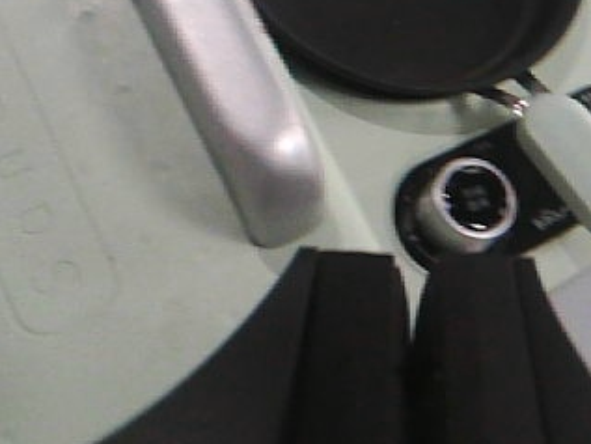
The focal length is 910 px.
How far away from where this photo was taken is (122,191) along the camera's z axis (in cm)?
27.9

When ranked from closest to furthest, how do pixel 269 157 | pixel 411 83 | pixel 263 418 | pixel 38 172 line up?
pixel 263 418 → pixel 269 157 → pixel 38 172 → pixel 411 83

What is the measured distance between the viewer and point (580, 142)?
0.329 metres

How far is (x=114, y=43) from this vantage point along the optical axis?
290mm

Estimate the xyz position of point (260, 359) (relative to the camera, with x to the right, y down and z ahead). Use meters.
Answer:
(-0.003, 0.013, 0.092)

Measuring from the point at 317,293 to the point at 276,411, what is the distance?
2.6 cm

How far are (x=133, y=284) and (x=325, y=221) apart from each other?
0.189ft

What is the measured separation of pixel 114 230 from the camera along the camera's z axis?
0.276m

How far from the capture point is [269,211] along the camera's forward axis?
0.265m

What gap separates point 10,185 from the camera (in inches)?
10.85

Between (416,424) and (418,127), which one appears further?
(418,127)

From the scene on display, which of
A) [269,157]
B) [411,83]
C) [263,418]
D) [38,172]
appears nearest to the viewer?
[263,418]

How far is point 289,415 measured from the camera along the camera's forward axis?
84 mm

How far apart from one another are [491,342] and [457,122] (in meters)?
0.278

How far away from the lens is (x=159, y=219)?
0.278 meters

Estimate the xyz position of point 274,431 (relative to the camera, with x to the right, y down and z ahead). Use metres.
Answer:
(-0.001, 0.017, 0.080)

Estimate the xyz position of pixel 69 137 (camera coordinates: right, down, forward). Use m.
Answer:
(-0.066, -0.026, 0.281)

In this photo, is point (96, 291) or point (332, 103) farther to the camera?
point (332, 103)

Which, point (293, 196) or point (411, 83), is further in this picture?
point (411, 83)

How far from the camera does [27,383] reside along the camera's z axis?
26.4cm

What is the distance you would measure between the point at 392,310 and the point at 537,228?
26.5cm

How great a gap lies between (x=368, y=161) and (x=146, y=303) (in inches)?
4.48

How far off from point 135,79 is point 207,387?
21.3cm
